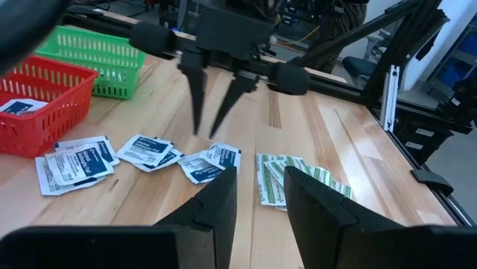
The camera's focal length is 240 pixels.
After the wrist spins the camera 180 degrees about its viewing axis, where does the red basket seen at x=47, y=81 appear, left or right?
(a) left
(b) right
b
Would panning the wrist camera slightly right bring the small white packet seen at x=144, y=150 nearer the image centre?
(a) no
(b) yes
a
